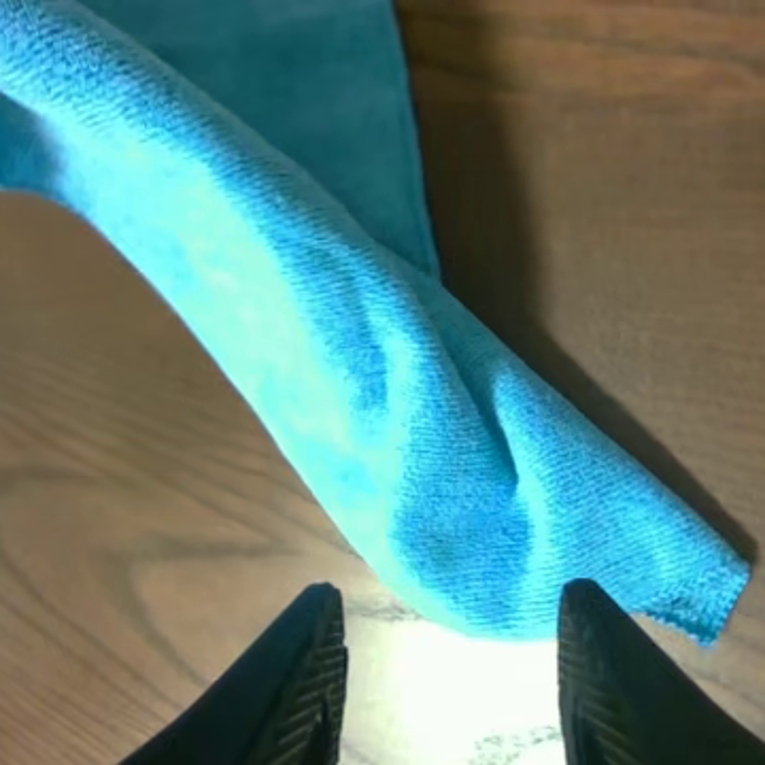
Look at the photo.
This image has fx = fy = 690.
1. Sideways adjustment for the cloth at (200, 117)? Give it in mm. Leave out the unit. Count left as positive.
69
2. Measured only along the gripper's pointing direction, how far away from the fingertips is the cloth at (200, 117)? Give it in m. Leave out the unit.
0.134
